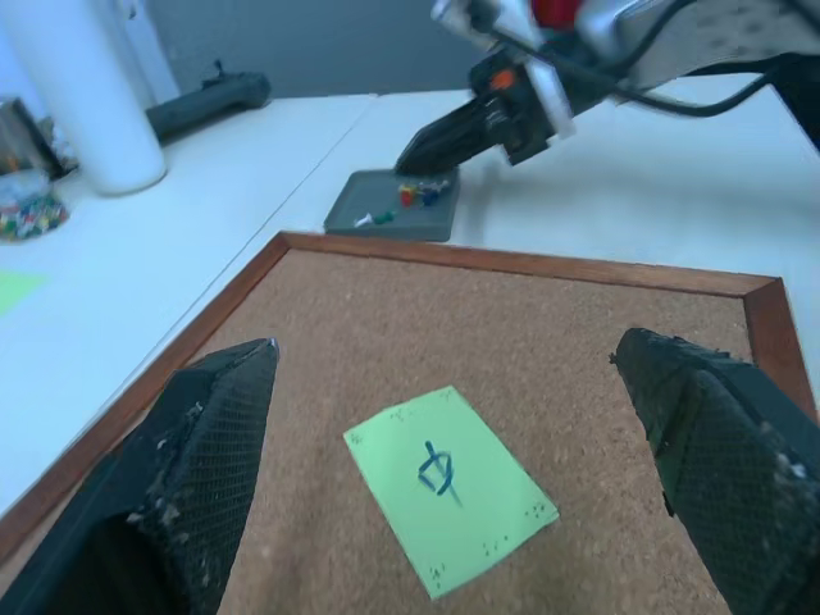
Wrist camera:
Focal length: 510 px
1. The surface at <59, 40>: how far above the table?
5.2 in
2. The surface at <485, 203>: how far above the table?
0.0 in
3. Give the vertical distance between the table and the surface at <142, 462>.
5.0 in
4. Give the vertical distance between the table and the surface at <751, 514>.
4.3 in
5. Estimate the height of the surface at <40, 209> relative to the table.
0.7 in
